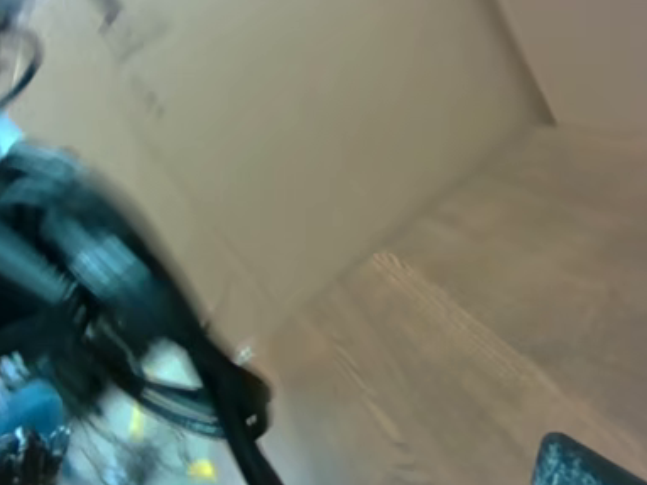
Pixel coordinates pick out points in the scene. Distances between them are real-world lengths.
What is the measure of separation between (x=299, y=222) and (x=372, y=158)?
0.18 meters

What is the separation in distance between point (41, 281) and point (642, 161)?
80.2 cm

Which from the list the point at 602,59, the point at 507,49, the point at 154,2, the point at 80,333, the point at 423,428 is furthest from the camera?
the point at 507,49

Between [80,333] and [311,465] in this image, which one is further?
[311,465]

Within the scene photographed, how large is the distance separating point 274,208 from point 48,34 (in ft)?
1.54

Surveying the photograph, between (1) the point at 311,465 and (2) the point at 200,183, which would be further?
(2) the point at 200,183

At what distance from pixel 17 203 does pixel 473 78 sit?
975 mm

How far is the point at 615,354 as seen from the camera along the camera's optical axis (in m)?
0.54

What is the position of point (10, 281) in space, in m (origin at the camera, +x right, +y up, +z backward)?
(-0.093, -0.012, -0.158)

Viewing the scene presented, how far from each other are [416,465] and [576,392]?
177 millimetres

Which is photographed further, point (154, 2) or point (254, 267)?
point (254, 267)

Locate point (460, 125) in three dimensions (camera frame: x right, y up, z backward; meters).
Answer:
(0.256, 0.219, -1.049)

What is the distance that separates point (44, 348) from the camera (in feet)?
0.54

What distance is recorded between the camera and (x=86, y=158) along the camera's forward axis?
36.43 inches

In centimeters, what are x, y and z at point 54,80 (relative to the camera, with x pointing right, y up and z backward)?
(-44.4, 26.8, -89.2)

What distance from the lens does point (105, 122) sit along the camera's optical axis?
0.92 meters

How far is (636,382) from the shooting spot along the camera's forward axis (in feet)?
1.64

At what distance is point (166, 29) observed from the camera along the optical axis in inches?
35.84

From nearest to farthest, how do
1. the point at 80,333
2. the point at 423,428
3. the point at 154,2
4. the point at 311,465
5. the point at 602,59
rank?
the point at 80,333 < the point at 423,428 < the point at 311,465 < the point at 602,59 < the point at 154,2

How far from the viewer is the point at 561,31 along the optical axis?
33.00 inches

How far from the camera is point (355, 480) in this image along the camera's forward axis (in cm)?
60.9

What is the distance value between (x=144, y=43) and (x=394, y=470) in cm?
76.0

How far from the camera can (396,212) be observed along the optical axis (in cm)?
106.7
